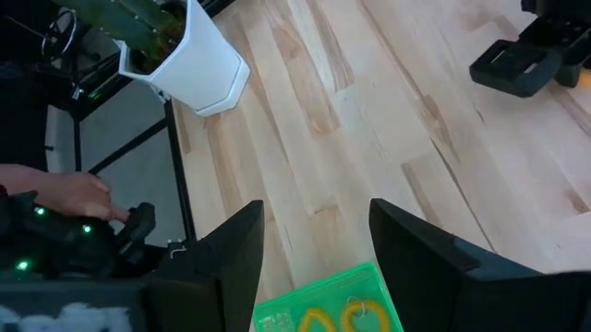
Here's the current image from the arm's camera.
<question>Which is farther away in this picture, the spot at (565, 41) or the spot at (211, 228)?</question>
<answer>The spot at (211, 228)</answer>
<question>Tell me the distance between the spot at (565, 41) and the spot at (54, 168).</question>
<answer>About 294.9 cm</answer>
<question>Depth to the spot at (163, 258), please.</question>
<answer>About 41.1 cm</answer>
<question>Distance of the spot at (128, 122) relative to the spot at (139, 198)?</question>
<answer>About 58.0 cm</answer>
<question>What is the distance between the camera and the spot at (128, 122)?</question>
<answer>About 203.2 cm</answer>
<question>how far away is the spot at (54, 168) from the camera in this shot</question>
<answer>About 231.9 cm</answer>
